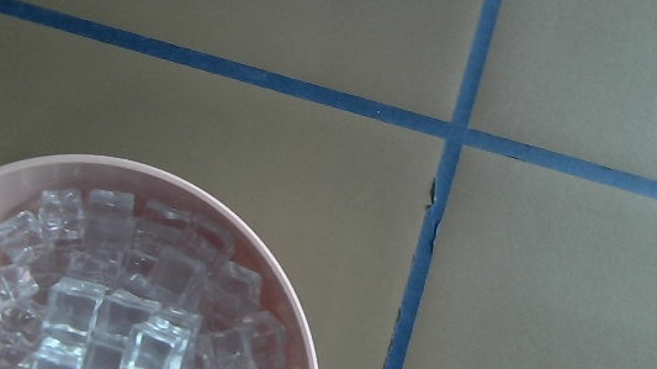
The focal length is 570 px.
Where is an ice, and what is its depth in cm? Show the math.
Pixel: (20, 236)
Endpoints: (11, 218), (32, 259)
Size in pixels = √((32 - 11)² + (259 - 218)²) = 46 px
Physical size ≈ 2.2 cm
Distance from the camera = focal length × physical size / size in pixels = 570 × 2.2 / 46 = 27.3 cm
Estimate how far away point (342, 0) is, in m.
0.337
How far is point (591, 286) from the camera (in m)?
0.328
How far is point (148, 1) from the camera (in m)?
0.337
